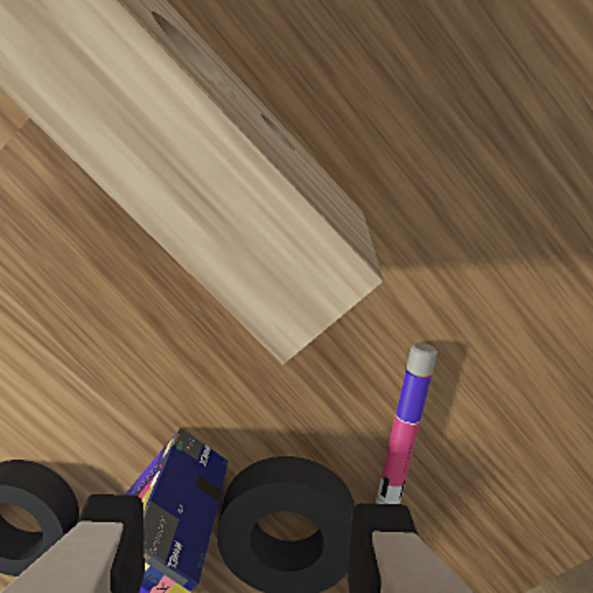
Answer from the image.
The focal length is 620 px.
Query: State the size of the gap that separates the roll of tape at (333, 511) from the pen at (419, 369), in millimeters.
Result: 6 millimetres.
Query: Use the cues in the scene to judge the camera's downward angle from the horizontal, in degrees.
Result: 70 deg.
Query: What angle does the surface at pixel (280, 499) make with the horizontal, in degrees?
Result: 0 deg.
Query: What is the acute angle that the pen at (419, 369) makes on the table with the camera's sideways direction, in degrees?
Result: 82 deg.
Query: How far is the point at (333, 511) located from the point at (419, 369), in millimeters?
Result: 70 millimetres.
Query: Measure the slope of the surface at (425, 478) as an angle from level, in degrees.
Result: 0 deg.
